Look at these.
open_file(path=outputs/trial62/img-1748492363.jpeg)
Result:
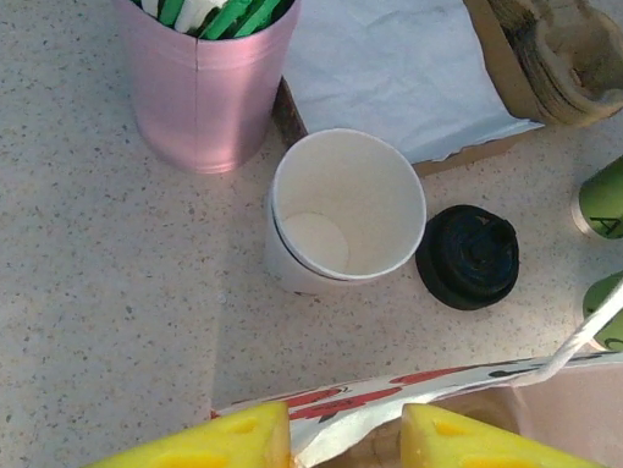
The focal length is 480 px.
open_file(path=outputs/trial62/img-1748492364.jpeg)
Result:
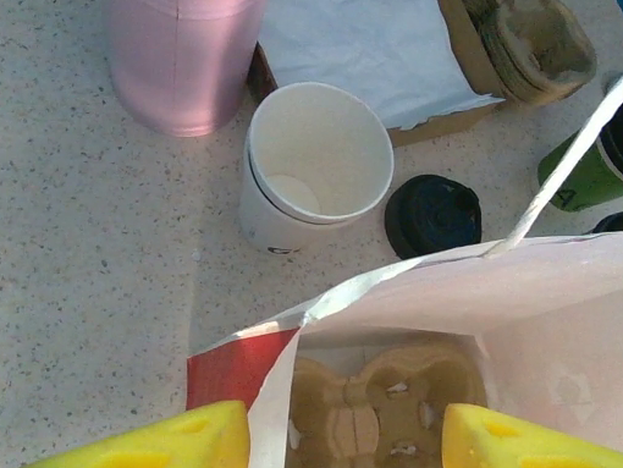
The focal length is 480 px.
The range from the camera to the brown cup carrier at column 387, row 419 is 344 millimetres.
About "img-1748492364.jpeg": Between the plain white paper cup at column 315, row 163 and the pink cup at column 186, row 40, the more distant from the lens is the plain white paper cup.
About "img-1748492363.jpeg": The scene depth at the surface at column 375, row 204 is 305 millimetres.
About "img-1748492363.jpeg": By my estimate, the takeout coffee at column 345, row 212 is 340 millimetres from the camera.
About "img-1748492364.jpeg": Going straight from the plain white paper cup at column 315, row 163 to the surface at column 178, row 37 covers 121 millimetres.
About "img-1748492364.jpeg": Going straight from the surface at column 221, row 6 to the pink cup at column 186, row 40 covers 34 millimetres.
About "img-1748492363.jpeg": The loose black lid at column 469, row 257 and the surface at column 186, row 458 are 340 millimetres apart.
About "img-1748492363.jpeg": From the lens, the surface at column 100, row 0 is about 407 millimetres away.
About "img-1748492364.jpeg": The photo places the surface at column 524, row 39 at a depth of 493 millimetres.
